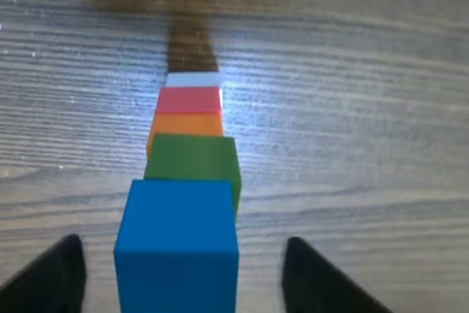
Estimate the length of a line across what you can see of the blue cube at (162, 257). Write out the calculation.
Physical size ≈ 2.6 cm
Edges: (114, 257), (238, 257)
Size in pixels = 238 - 114 = 124 px
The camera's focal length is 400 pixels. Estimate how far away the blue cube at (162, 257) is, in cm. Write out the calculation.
Distance = focal length × physical size / size in pixels = 400 × 2.6 / 124 = 8.4 cm
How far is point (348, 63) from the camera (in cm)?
19.2
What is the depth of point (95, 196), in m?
0.23
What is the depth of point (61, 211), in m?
0.24
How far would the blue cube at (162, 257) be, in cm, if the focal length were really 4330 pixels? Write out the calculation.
Distance = focal length × physical size / size in pixels = 4330 × 2.6 / 124 = 90.8 cm
